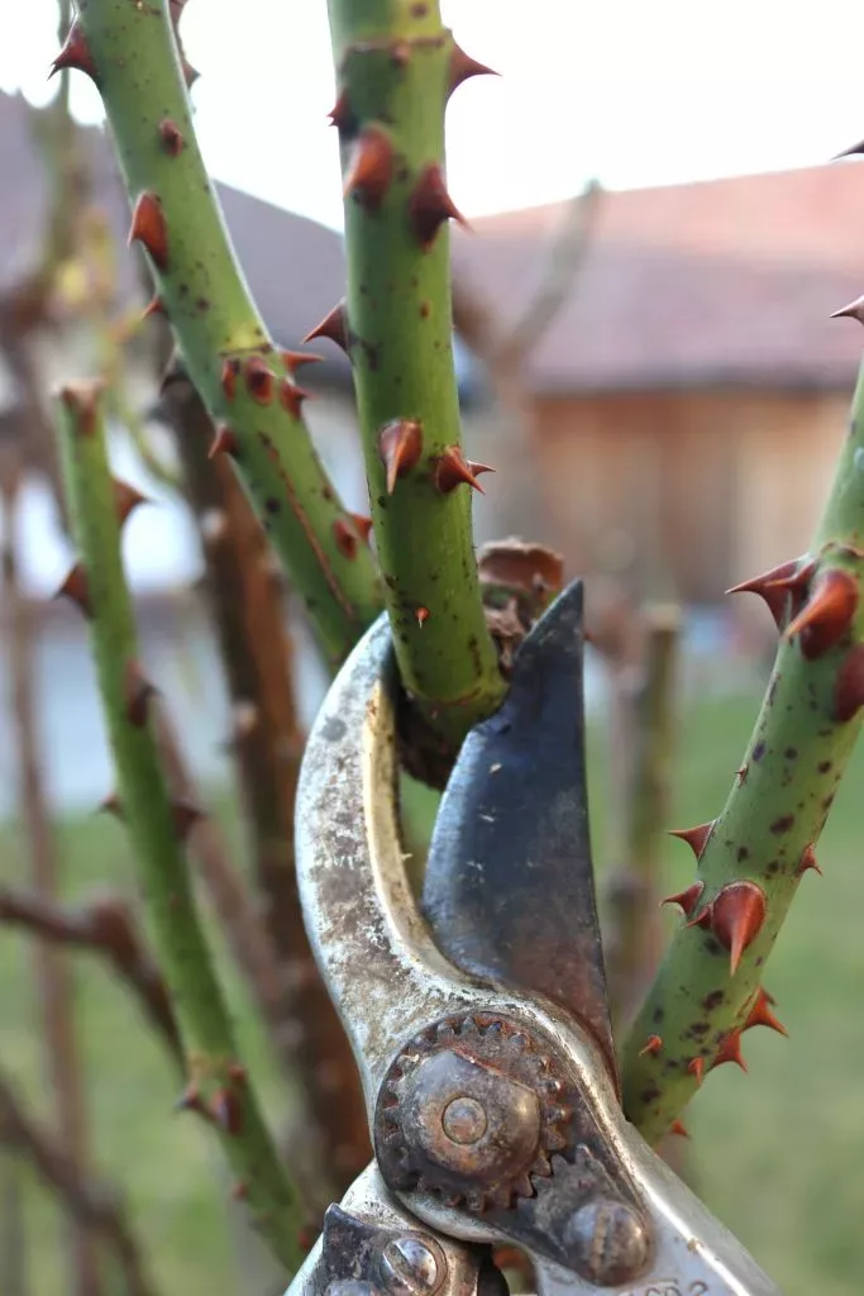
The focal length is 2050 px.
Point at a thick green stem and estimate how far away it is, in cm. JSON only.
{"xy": [162, 833], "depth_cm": 30.7}
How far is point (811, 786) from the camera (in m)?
0.226
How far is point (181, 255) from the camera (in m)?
0.247
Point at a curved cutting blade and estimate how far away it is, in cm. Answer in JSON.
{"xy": [525, 838], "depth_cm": 25.4}
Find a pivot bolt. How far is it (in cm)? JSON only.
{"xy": [607, 1242], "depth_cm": 23.4}
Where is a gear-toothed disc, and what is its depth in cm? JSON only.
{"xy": [471, 1113], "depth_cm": 23.6}
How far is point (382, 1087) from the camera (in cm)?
24.4
